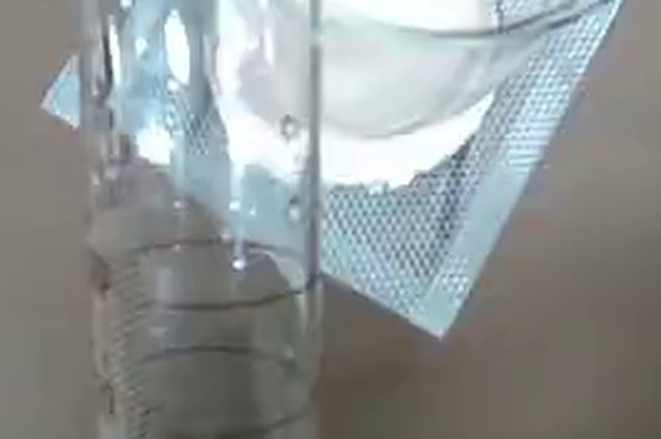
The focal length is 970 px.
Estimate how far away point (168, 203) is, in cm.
11.6
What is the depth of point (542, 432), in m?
0.396
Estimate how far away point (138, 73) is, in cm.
11.3
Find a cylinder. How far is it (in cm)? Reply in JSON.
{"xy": [200, 48], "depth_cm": 11.3}
